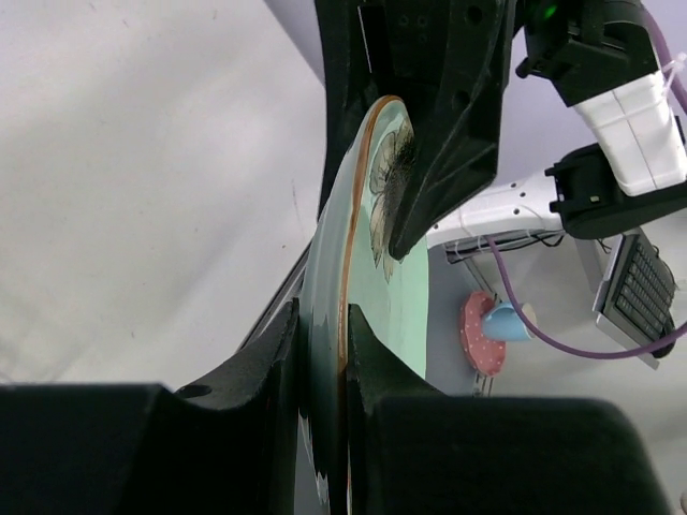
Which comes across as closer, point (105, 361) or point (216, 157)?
point (105, 361)

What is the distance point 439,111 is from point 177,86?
0.475m

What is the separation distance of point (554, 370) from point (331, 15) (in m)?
1.331

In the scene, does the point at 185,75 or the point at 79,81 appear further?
the point at 185,75

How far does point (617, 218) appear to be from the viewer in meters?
0.432

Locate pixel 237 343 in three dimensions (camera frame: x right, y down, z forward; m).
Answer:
(-0.133, 0.106, 0.535)

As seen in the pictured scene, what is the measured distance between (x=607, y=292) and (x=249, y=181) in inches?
22.83

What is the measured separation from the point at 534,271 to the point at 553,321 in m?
0.201

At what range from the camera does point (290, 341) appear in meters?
0.105

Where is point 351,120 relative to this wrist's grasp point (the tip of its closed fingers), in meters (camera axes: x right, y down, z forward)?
(0.011, -0.091, 0.071)

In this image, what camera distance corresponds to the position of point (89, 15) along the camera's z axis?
0.486 meters

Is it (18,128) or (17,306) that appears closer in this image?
(17,306)

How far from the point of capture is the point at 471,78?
0.179m

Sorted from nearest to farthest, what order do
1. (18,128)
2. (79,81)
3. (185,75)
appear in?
(18,128)
(79,81)
(185,75)

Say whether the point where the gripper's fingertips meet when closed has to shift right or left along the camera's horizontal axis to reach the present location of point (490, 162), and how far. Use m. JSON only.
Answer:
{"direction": "right", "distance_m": 0.085}

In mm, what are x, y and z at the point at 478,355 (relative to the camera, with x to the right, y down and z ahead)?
(303, 212, 931)

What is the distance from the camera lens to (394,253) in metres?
0.206

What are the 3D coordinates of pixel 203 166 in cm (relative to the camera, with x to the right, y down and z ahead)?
(-18.3, -12.3, 55.3)

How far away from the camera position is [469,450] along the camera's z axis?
3.1cm

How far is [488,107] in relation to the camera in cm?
20.1

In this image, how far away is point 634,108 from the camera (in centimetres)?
31.6

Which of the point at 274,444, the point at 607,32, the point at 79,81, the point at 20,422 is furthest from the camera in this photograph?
the point at 79,81

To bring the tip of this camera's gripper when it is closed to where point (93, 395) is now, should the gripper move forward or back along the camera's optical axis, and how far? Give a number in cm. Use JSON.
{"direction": "back", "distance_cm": 11.6}

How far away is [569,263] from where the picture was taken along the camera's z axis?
1002 millimetres

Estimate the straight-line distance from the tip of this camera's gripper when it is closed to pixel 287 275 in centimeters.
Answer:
47.4

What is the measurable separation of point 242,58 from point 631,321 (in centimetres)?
78.2

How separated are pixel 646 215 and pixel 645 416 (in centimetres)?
122.2
